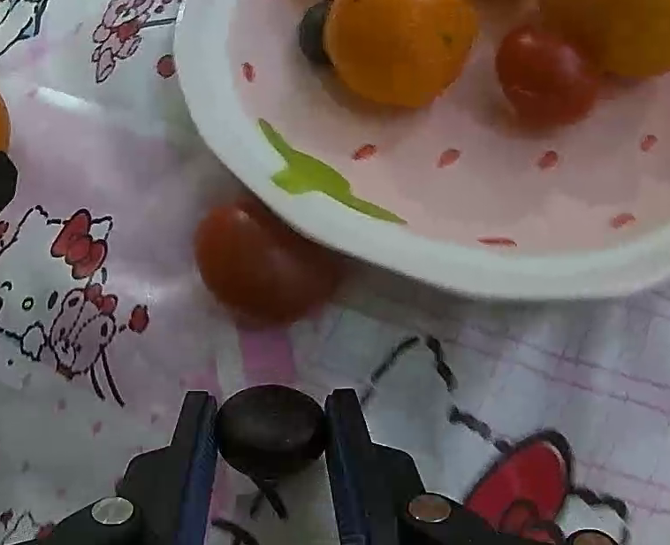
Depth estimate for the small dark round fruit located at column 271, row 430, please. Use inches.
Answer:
4.4 in
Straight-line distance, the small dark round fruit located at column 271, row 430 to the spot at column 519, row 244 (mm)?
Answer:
74 mm
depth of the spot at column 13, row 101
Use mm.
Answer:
182 mm
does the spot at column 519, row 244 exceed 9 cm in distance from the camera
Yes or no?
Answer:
yes
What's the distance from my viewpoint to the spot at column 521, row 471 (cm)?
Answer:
12.3 cm
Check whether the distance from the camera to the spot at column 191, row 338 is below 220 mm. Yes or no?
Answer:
yes
